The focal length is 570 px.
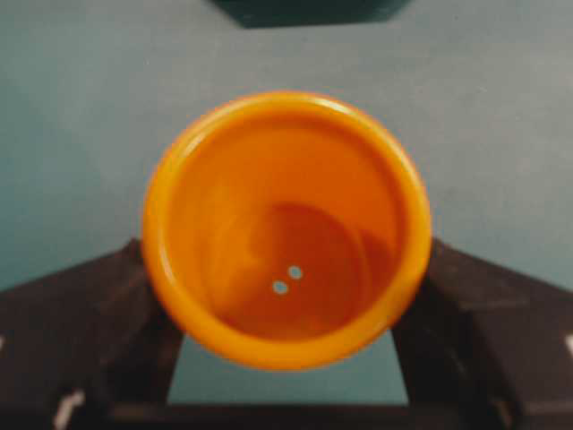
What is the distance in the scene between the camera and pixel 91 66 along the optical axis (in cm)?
23.3

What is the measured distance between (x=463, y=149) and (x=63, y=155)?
15.5 centimetres

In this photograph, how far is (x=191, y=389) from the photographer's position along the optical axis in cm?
18.9

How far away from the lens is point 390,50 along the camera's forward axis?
22.9cm

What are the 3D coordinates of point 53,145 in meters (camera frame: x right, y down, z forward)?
(-0.088, -0.026, 0.225)

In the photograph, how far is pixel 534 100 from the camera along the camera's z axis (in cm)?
21.9

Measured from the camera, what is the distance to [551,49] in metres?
0.225

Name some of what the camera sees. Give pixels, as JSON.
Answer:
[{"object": "cup", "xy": [285, 228]}]

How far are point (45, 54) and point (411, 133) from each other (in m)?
0.153

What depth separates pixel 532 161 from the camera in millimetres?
211

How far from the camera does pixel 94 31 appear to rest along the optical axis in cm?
23.8

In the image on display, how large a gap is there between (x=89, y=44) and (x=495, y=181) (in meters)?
0.171

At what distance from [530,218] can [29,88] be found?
201 mm

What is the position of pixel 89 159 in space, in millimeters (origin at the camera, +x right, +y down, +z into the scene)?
(-73, -20, 223)

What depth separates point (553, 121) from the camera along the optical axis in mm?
216
